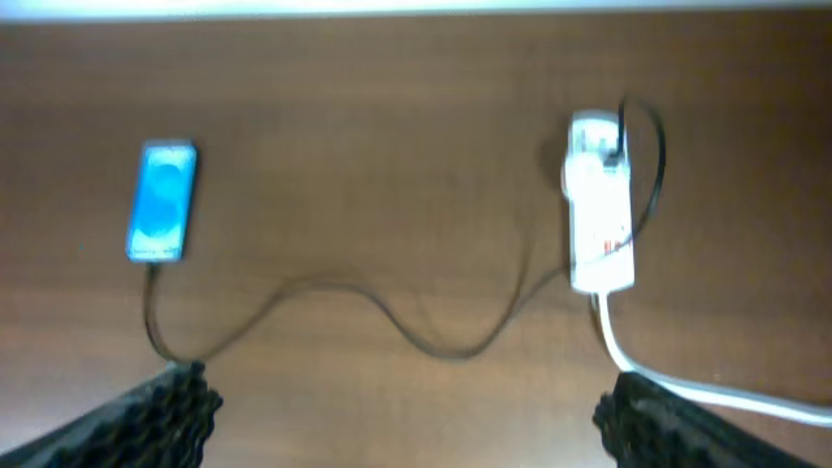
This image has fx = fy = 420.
Between the white adapter at 596,164 and the phone at 169,156, how far is it (metres)? Just the number.
0.542
Please work out how wide the white adapter at 596,164 is. Report lengths in metres. Just the number.
0.066
farther from camera: the white adapter at 596,164 or the phone at 169,156?
phone
